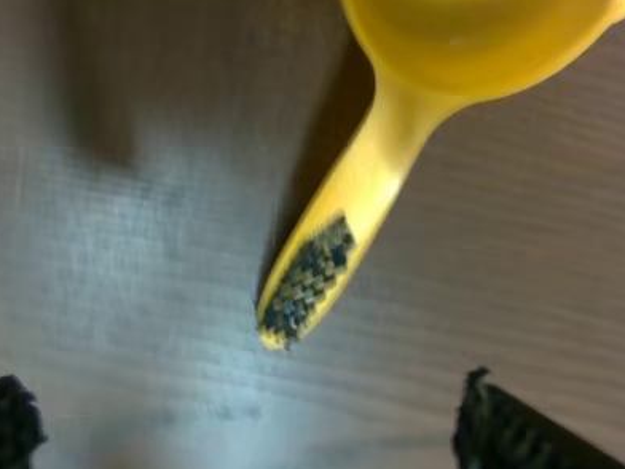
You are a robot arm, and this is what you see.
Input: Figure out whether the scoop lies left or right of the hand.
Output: right
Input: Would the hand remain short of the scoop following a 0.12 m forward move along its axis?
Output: No.
